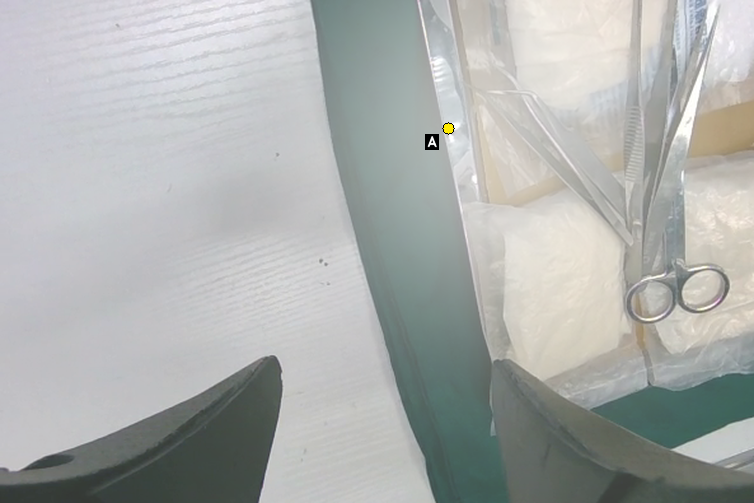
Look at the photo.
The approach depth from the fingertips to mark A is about 4.2 inches.
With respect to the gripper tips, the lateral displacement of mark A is 0.8 inches right.
